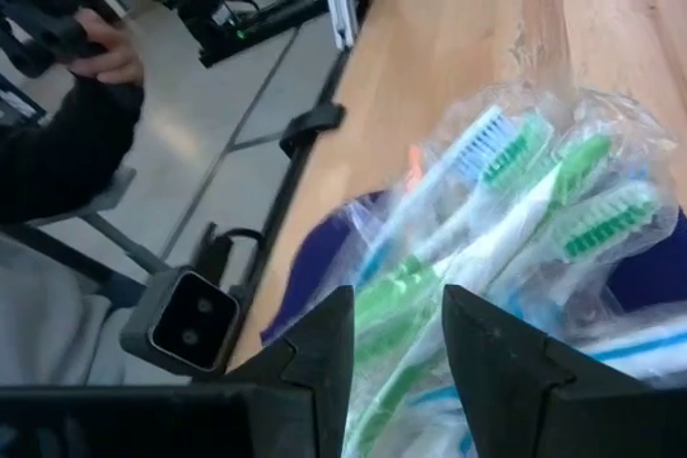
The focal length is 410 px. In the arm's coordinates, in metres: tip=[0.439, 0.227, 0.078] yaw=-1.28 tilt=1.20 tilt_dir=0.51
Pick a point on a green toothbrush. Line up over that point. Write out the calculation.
Green toothbrush: at (386, 312)
Spot straight below the gripper: (439, 351)
Gap right in the picture: about -0.013 m
Gap up in the picture: about 0.012 m
Picture right, in the arm's axes = (cos(yaw), sin(yaw)) = (cos(-1.28), sin(-1.28)) = (0.287, -0.958)
Picture up, in the arm's axes = (-sin(yaw), cos(yaw)) = (0.958, 0.287)
Move = gap right * picture right + gap up * picture up = -0.013 * (0.287, -0.958) + 0.012 * (0.958, 0.287) = (0.008, 0.016) m
Target = tip + move = (0.439, 0.227) + (0.008, 0.016) = (0.447, 0.243) m
Length of the move = sqrt(0.008^2 + 0.016^2) = 0.018 m
Already lined up (within 0.02 m)? 0.018 < 0.02, so yes
